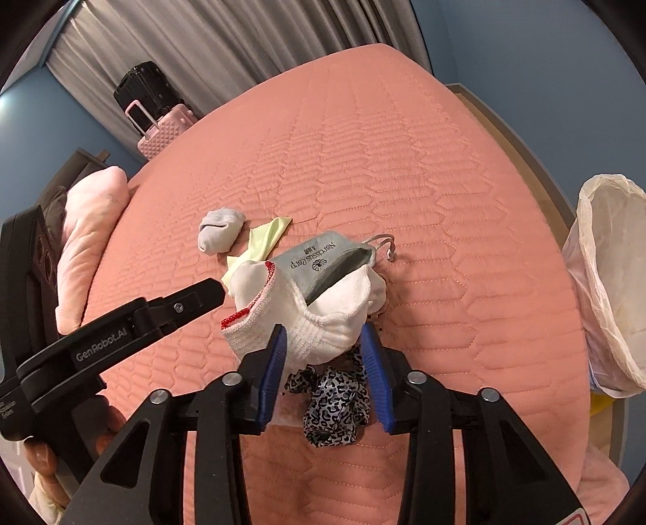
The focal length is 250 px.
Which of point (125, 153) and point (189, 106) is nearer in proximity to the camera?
point (189, 106)

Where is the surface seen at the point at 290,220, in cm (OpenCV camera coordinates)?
(-3.3, -5.6, 27.2)

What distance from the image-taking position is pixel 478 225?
0.18 m

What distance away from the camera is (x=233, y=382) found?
76mm

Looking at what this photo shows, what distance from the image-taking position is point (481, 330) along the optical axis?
14.2 cm

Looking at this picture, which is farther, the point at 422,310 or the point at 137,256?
the point at 137,256

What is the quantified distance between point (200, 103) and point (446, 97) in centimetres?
166.4

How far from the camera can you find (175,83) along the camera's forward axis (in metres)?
1.10

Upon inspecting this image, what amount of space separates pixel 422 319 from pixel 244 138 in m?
0.54

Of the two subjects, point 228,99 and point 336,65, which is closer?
point 336,65

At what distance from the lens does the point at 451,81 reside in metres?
1.02

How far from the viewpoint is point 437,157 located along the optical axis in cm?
23.1

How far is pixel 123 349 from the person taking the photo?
86 millimetres

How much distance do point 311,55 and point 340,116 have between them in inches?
45.60

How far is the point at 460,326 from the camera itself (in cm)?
15.0

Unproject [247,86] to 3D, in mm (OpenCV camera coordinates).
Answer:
(-445, -1113, 1158)

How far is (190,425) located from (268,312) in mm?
76

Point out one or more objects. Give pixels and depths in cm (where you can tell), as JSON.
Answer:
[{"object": "leopard-print scrunchie", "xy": [330, 404], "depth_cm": 13.9}, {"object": "pink pillow", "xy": [89, 242]}, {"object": "white sock cuff", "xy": [323, 323], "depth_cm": 13.1}, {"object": "white bag", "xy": [609, 283]}]
